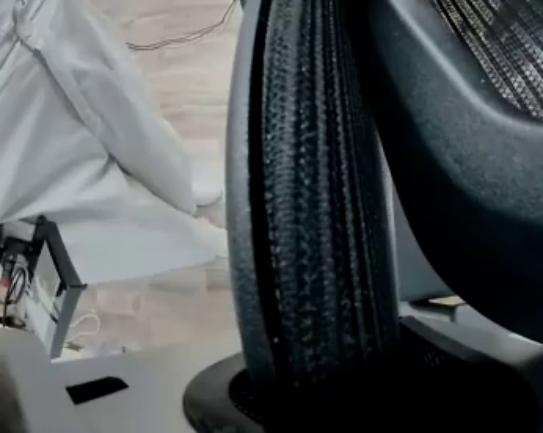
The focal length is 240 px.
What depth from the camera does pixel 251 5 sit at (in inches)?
3.89

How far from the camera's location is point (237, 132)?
9.9 centimetres

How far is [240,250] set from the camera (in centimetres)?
9.6

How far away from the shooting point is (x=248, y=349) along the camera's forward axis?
0.317 feet

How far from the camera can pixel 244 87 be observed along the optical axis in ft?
0.321

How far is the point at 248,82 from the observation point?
0.097 metres

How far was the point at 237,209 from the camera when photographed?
0.097 m
